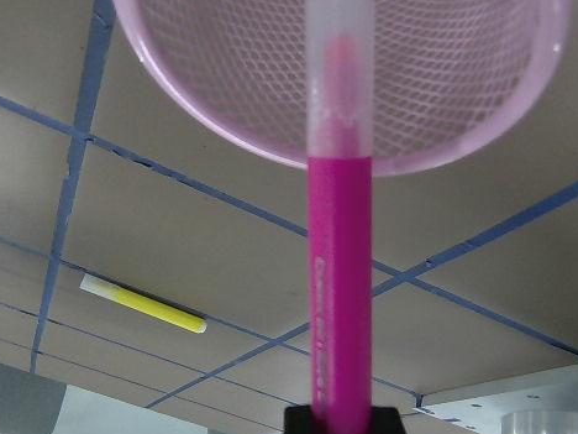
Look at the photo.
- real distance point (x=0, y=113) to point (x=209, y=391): 65.1 centimetres
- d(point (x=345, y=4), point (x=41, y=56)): 22.3 centimetres
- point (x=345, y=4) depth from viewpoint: 12.2 centimetres
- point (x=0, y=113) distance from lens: 34.7 centimetres
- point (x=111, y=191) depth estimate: 40.1 centimetres
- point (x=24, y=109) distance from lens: 33.8 centimetres
